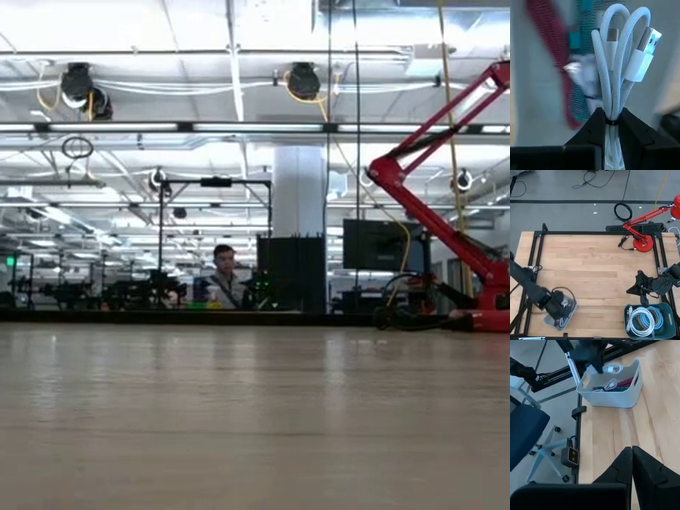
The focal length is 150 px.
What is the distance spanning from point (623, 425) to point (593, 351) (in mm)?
215

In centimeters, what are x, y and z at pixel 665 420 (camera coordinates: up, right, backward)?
(1.1, 19.0, -39.2)

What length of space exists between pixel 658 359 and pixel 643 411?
0.757ft

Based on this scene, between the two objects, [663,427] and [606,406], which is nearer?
[663,427]

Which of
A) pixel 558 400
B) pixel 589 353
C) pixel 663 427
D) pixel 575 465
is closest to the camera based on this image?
pixel 589 353

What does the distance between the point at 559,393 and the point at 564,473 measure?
4.099 ft

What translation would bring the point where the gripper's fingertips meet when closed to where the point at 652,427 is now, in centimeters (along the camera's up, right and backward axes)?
(1.2, 13.2, -29.4)

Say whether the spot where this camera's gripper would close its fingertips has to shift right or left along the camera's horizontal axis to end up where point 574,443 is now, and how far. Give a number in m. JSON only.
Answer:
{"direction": "left", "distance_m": 0.088}

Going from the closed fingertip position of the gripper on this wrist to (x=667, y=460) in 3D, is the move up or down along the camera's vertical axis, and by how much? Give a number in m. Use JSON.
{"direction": "down", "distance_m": 0.064}

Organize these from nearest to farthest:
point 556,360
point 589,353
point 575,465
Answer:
point 589,353, point 575,465, point 556,360

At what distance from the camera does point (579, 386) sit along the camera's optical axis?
0.525 meters

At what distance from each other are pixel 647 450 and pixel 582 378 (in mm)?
329

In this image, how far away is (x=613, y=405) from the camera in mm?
494

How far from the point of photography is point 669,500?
4.4cm

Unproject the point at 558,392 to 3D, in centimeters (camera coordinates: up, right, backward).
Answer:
(47.3, -51.8, -232.5)

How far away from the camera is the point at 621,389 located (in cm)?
50.0

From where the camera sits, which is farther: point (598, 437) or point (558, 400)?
point (558, 400)

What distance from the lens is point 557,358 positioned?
2.795 metres

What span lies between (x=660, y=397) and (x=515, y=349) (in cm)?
461.5

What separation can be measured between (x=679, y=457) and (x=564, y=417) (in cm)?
171.8

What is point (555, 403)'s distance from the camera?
7.267 feet

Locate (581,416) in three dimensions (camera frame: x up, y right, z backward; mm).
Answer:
(29, -46, -559)

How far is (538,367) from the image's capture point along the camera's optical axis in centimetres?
293.2

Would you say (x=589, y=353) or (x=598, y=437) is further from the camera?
(x=598, y=437)

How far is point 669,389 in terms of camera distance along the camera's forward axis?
0.438 m

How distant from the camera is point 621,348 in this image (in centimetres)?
62.6

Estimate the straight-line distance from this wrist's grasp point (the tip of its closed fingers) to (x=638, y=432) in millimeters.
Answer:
321
